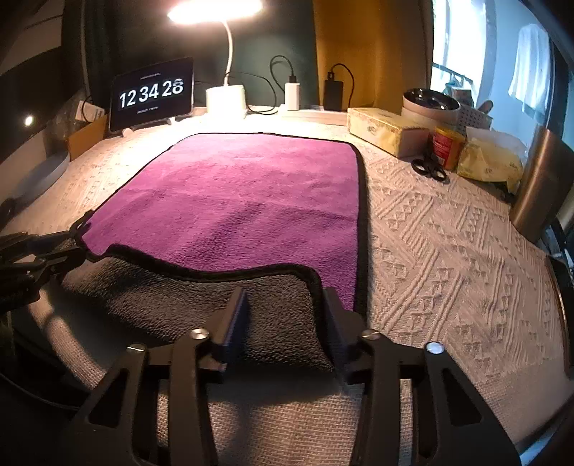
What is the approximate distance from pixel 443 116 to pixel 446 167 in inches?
3.80

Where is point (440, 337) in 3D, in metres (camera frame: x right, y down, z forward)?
(0.102, 0.067, 0.106)

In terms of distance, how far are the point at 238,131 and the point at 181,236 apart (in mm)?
274

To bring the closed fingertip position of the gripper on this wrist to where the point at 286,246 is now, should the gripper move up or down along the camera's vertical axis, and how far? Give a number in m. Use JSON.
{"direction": "up", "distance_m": 0.028}

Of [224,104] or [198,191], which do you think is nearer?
[198,191]

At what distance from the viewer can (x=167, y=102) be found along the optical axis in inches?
16.70

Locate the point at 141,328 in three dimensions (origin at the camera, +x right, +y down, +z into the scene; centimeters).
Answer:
(-7.7, 5.1, 9.4)

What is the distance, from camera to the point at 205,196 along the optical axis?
0.676 ft

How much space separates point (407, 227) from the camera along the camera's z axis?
18.1cm

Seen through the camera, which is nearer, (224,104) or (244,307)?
(244,307)

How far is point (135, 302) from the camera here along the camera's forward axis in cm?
10.2

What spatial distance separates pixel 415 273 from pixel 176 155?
33.3 centimetres

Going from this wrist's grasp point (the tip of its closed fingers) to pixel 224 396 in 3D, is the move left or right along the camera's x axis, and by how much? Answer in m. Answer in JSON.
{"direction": "left", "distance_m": 0.032}

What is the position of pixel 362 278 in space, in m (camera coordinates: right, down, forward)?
(0.052, 0.030, 0.140)

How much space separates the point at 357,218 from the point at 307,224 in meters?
0.046

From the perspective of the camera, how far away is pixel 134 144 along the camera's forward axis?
0.355 m

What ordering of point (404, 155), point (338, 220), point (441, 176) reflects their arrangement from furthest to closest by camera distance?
point (404, 155) > point (441, 176) > point (338, 220)

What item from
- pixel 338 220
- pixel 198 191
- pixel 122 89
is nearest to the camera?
pixel 338 220

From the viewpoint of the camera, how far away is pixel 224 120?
0.423 metres

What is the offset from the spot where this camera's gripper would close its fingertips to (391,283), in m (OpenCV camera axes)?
(0.074, -0.002, 0.011)

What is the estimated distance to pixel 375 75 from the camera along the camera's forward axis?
0.358 meters

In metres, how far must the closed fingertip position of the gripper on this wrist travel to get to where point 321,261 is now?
0.036

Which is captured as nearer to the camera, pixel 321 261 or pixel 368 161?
pixel 321 261

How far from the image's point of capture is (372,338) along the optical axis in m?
0.072

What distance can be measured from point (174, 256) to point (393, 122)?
0.337m

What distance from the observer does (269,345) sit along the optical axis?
0.309 ft

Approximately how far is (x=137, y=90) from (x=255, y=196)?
0.532m
